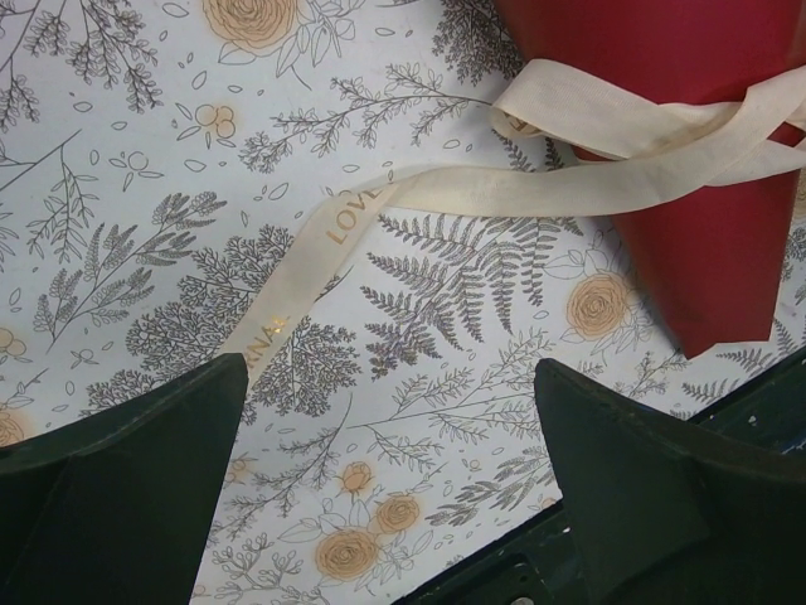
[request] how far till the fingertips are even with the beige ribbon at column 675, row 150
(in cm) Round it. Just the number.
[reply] 9
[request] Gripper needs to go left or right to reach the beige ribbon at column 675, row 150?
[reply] right
